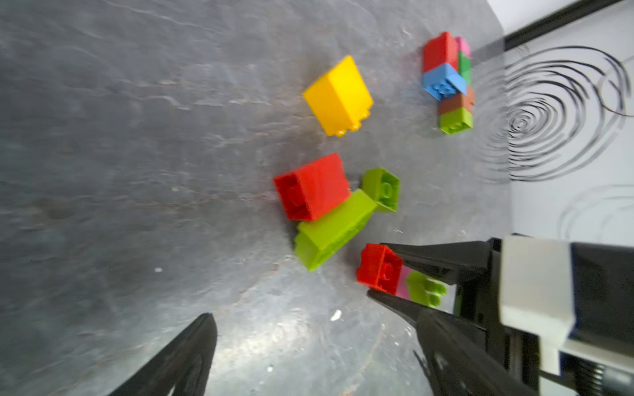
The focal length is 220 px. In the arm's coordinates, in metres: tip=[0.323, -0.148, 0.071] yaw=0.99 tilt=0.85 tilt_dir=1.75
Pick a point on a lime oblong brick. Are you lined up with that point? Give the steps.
Lime oblong brick: pixel (333, 227)
Going straight down, the gripper lands at: (251, 286)
Error right in the picture ≈ 0.042 m
Error up in the picture ≈ 0.036 m
Picture right, in the arm's axes = (cos(yaw), sin(yaw)) = (cos(0.99), sin(0.99)) = (0.549, 0.836)
Picture up, in the arm's axes = (-sin(yaw), cos(yaw)) = (-0.836, 0.549)
Move = error right × picture right + error up × picture up = 0.042 × (0.549, 0.836) + 0.036 × (-0.836, 0.549) = (-0.007, 0.055) m
New position = tip + move = (0.323, -0.148) + (-0.007, 0.055) = (0.316, -0.093) m
Distance to move = √((-0.007)² + 0.055²) = 0.055 m
Lined up (within 0.02 m)? 0.055 ≥ 0.02, so no
